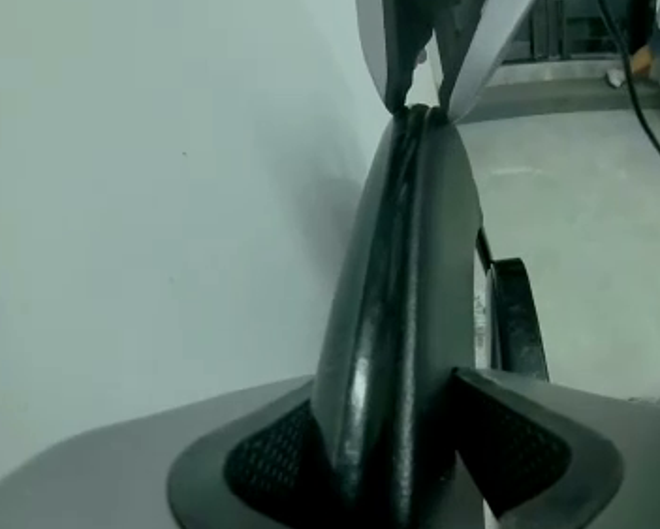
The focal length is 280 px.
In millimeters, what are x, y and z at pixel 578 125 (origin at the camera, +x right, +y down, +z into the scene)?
(1574, -902, 1261)

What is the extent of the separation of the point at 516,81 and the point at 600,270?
62.72 inches

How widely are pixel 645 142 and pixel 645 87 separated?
54.3 centimetres

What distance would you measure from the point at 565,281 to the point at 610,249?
0.29 meters

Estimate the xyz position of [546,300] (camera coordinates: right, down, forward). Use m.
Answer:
(0.803, 0.155, 0.878)

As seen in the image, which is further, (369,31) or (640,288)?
(640,288)

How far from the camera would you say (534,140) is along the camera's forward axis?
4.438ft

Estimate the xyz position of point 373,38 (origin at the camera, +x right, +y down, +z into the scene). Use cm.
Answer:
(1.8, -12.5, 13.0)

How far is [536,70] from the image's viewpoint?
1.48m

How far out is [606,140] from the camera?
3.624 ft

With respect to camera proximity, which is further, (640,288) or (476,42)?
(640,288)

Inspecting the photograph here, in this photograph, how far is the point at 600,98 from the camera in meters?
1.18

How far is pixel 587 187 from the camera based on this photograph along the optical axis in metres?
1.02

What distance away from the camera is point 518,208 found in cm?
115.6

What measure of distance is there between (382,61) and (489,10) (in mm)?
64

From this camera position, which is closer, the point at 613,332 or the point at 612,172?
the point at 613,332

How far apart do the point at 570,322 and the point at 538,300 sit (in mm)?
148

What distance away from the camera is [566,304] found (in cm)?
82.9

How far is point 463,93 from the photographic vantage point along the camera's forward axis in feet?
0.40

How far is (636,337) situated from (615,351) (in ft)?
0.35

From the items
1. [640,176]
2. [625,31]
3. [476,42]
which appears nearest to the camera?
[476,42]

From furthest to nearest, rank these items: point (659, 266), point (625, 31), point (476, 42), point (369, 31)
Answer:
point (625, 31), point (659, 266), point (369, 31), point (476, 42)

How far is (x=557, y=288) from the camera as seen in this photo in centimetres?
87.7
